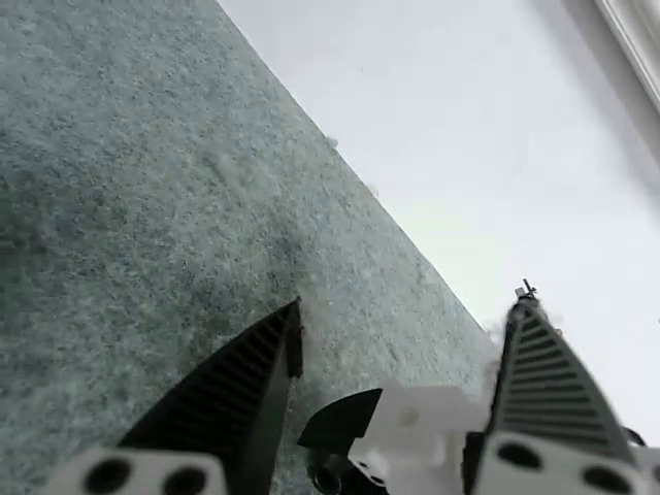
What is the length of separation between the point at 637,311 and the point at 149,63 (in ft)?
1.672

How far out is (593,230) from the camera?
1.483 ft

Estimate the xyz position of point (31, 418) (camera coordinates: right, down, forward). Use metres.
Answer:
(-0.102, 0.059, 0.160)

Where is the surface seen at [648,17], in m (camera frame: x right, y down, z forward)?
(0.230, -0.166, 0.333)

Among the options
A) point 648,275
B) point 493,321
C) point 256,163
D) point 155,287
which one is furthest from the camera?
point 493,321

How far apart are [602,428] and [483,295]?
0.456 metres

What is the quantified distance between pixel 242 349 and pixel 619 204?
0.440m

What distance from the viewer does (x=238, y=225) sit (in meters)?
0.296

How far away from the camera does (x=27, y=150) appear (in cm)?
21.0

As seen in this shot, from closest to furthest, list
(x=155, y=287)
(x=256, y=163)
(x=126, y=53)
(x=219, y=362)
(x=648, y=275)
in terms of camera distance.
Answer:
(x=219, y=362)
(x=155, y=287)
(x=126, y=53)
(x=256, y=163)
(x=648, y=275)

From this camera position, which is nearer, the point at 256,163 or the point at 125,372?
the point at 125,372

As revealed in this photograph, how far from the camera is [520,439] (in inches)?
3.05

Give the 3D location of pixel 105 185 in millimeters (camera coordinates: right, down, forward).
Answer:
(-112, -31, 233)

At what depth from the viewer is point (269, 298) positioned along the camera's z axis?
0.928ft

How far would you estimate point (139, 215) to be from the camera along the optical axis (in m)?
0.240

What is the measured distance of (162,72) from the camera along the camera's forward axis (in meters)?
0.315

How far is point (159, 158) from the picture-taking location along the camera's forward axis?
0.892 feet

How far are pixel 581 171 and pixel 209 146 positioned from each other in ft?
1.086

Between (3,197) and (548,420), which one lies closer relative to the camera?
(548,420)

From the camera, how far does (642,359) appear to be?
511 mm

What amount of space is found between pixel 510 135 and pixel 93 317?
1.229 feet

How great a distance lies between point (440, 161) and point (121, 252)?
1.061 ft

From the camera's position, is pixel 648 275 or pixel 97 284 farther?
pixel 648 275
